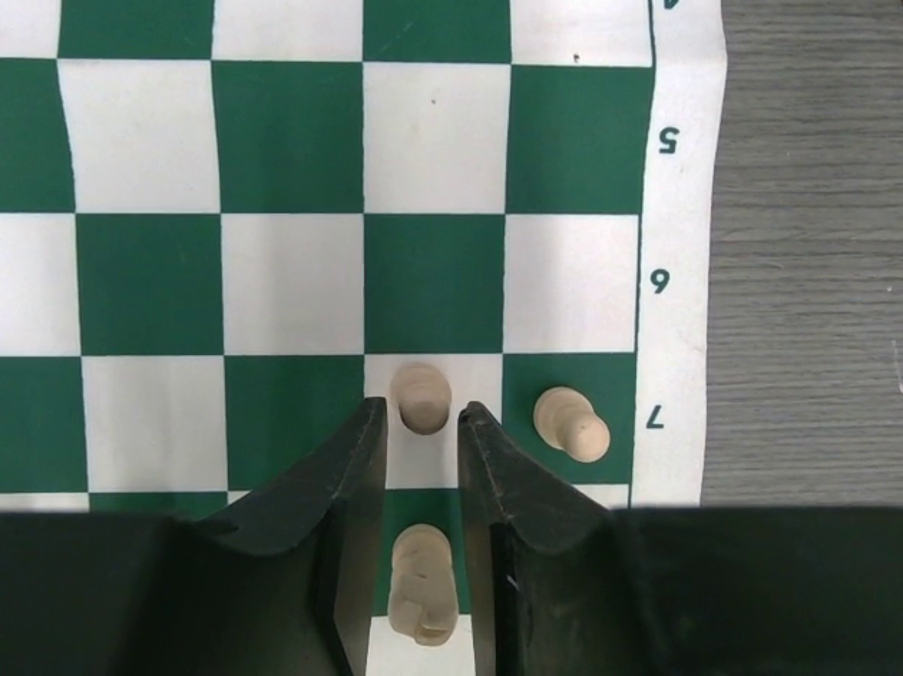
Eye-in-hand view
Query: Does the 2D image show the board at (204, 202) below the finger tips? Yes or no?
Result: No.
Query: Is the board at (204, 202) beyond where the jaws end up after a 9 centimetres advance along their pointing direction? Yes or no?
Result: no
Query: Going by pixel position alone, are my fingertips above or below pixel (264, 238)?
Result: In the camera image, the fingertips are below pixel (264, 238).
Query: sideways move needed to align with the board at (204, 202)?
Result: Something like 55 millimetres left.
